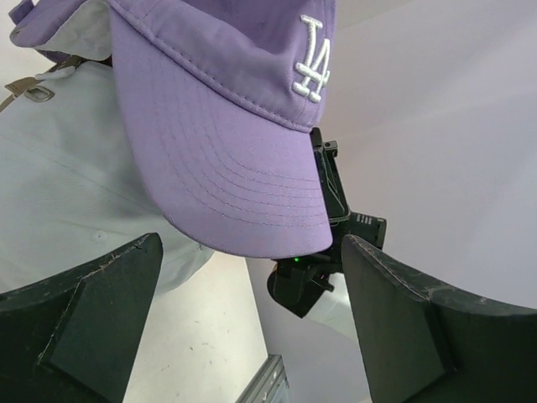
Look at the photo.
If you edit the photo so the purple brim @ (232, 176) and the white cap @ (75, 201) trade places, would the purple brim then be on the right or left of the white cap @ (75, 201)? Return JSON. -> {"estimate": "left"}
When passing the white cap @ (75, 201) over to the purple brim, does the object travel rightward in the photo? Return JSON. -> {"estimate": "yes"}
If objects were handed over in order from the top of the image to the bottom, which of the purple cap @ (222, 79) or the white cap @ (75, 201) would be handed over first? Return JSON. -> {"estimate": "the purple cap"}
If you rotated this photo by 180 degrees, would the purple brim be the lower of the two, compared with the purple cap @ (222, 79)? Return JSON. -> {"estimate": "no"}
